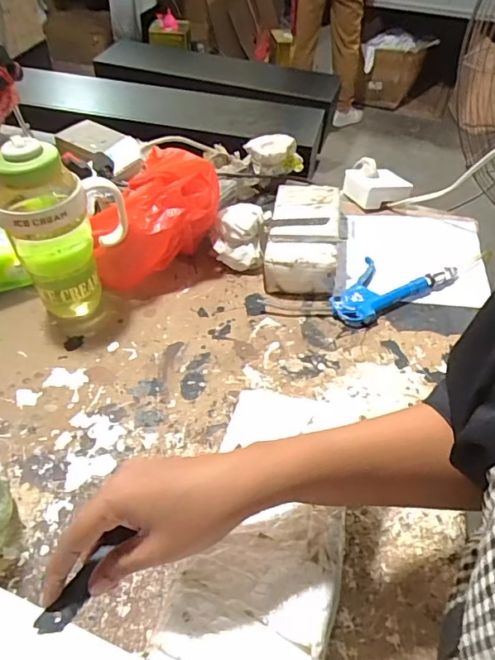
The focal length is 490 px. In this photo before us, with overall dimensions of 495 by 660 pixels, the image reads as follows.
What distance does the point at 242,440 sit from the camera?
16.77 inches

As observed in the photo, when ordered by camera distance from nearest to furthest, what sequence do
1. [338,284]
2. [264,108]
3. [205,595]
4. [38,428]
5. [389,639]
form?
[205,595]
[389,639]
[38,428]
[338,284]
[264,108]

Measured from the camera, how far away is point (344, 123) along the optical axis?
2241 millimetres

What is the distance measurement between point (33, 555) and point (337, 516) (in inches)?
11.37

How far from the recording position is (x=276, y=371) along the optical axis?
592mm

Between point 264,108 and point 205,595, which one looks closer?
point 205,595

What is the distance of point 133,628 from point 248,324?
1.192 feet

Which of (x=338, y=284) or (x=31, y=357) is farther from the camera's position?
(x=338, y=284)

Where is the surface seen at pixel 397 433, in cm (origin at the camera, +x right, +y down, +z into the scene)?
(10.1, 7.0, 33.1)

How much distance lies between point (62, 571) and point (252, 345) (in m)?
0.366

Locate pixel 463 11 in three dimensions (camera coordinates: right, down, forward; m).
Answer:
(1.027, -1.510, 2.325)

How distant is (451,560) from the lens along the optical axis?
17.03 inches

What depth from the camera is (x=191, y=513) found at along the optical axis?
0.964 feet

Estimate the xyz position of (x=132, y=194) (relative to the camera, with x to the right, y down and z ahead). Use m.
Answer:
(-0.156, -0.184, 0.667)

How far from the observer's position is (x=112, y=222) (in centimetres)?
68.4

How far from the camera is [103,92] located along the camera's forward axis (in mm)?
1619

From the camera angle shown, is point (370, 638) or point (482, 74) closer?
point (370, 638)

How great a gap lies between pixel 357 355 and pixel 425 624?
29.0 centimetres

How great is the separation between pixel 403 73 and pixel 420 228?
1777 mm

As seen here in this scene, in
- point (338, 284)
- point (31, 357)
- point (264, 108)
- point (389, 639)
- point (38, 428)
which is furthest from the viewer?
point (264, 108)

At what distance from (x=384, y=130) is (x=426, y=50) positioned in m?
0.354

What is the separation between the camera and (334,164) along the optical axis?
2.062m

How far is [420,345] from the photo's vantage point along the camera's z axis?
0.601 meters
